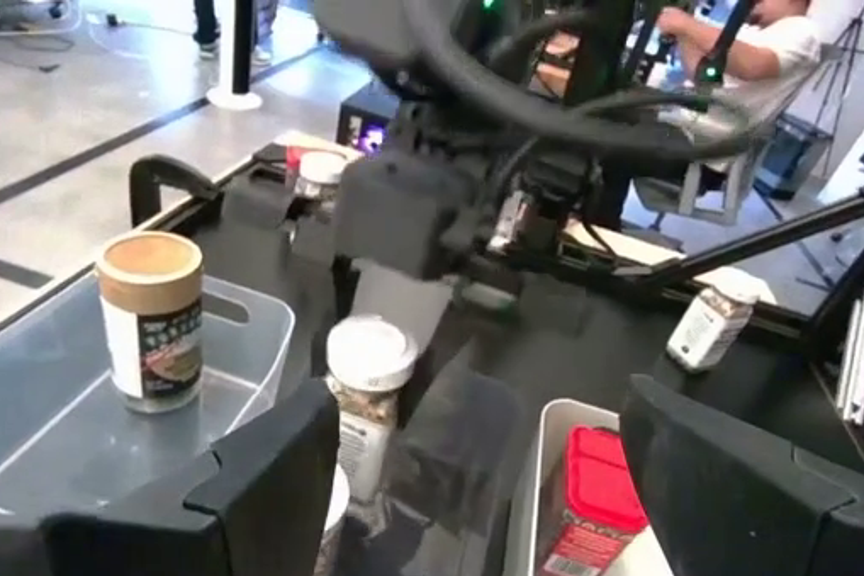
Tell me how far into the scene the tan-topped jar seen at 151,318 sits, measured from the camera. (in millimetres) roughly 338 millimetres
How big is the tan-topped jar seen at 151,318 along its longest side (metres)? roughly 0.127 metres
